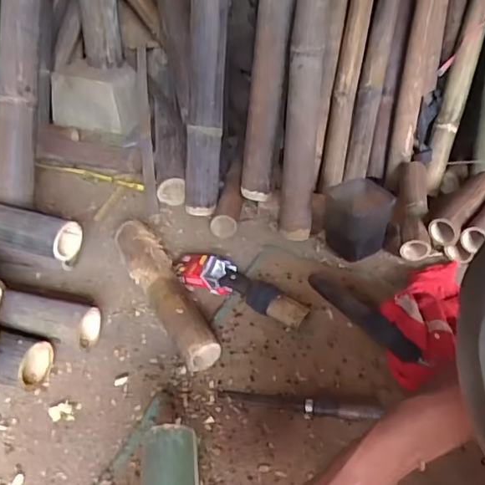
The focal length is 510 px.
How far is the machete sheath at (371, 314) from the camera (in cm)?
86.8
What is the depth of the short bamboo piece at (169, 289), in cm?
87.1
